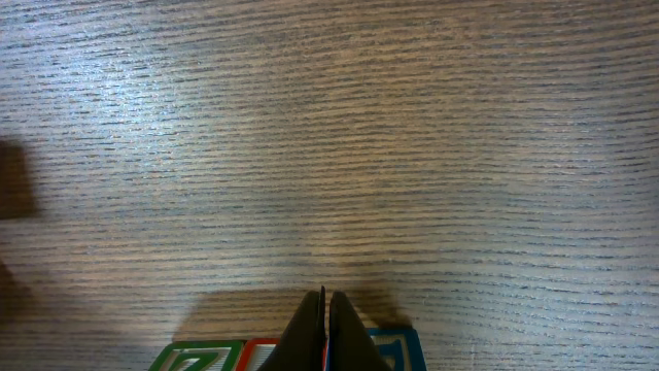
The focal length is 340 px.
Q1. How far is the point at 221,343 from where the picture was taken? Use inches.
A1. 4.7in

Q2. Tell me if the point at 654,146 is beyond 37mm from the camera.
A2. yes

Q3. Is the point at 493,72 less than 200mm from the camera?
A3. yes

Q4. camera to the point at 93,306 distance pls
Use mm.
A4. 121mm

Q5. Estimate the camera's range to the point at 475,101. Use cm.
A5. 9.2cm

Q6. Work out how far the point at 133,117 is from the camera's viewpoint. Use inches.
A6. 4.0in

